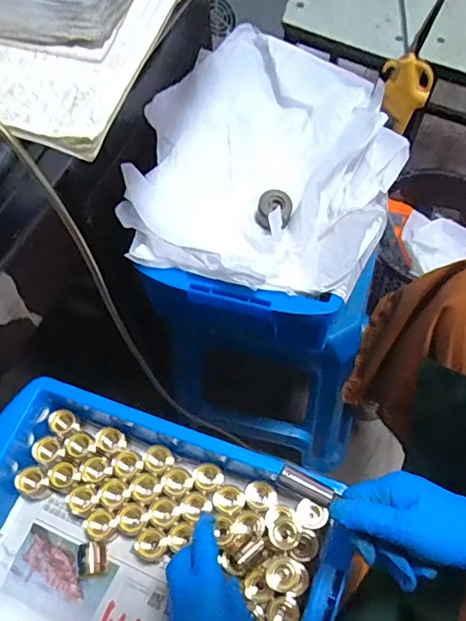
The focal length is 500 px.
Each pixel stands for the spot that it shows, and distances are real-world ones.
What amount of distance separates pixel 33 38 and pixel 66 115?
7.9cm

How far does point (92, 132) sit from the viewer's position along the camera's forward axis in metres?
0.373

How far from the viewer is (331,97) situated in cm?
67.4

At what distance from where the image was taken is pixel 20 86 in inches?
15.68

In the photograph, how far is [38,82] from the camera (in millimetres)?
400

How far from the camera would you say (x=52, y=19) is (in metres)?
0.420

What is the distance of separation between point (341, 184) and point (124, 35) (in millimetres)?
306

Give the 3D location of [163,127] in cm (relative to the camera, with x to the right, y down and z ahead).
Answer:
(-7.7, -20.0, 64.1)

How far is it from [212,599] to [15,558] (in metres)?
0.243

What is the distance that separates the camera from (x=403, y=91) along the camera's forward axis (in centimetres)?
65.8

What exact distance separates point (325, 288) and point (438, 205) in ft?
1.976

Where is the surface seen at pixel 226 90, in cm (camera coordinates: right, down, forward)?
(-0.2, -26.4, 69.8)

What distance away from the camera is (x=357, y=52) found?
3.040 ft

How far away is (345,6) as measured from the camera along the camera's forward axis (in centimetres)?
96.5

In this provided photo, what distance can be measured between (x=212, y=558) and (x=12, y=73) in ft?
1.289

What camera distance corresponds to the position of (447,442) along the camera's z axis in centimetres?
46.8

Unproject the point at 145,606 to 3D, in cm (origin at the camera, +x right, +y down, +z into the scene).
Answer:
(-8.4, 29.8, 44.7)

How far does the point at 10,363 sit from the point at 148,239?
0.604 metres
